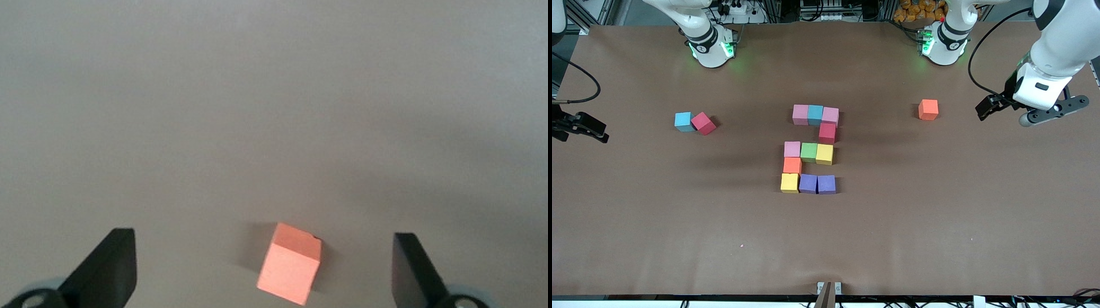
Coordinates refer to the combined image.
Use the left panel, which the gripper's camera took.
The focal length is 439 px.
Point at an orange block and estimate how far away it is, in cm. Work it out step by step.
Location: (289, 264)
Edges: (278, 297), (303, 230)
Apparent size = sqrt((303 - 278)**2 + (297 - 230)**2) = 72 px
Physical size ~ 8.4 cm
Depth = focal length * physical size / apparent size = 439 * 8.4 / 72 = 51.2 cm
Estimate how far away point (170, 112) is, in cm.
56.5
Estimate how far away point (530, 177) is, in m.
0.537
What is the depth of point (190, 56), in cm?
55.2
